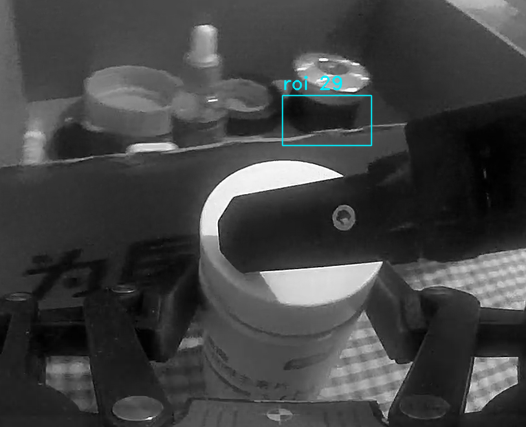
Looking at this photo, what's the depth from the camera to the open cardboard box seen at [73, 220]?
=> Depth: 14.9cm.
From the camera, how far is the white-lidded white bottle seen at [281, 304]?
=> Its depth is about 10.3cm.
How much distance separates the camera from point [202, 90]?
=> Roughly 24.2cm from the viewpoint.
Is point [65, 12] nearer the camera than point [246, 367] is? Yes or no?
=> No.
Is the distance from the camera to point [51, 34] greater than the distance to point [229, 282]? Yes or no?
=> Yes.
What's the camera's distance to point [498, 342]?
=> Maybe 8.9cm.
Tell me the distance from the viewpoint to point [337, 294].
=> I'd estimate 10.5cm.
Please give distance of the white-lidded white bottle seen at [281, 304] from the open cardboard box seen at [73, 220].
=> Estimated: 8.1cm.
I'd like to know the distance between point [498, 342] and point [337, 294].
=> I'd say 3.7cm.
